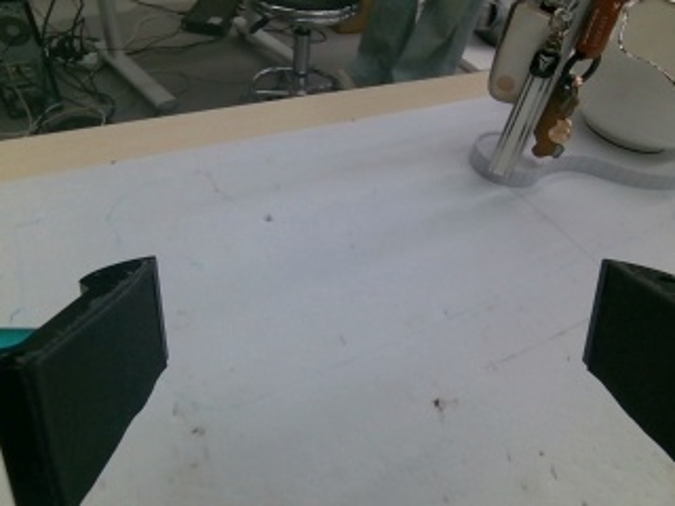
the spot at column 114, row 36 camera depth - 1.51 m
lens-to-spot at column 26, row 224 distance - 0.27 m
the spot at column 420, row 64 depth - 1.50 m
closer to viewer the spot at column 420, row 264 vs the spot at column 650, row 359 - the spot at column 650, row 359
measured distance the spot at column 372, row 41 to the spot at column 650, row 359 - 1.69 m
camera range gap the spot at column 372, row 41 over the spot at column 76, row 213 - 1.31 m
